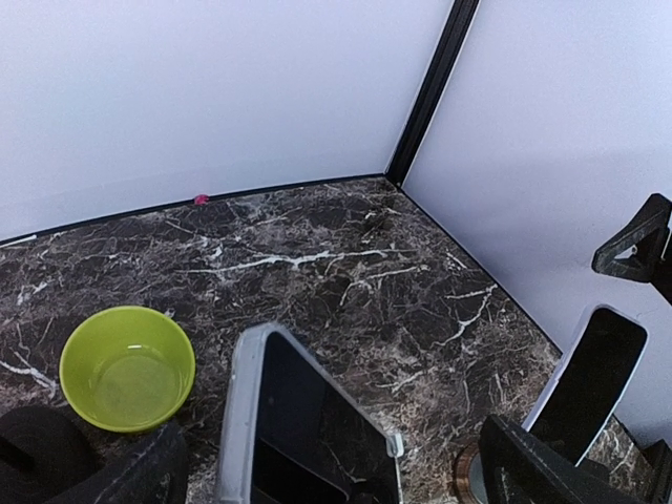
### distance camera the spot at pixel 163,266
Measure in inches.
15.2 inches.

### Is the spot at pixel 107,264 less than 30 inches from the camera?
Yep.

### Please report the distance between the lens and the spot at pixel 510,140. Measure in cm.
52.1 centimetres.

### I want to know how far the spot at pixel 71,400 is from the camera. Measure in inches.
8.0 inches.

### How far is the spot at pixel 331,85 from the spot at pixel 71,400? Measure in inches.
20.2 inches.

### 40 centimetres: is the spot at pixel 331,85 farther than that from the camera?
Yep.

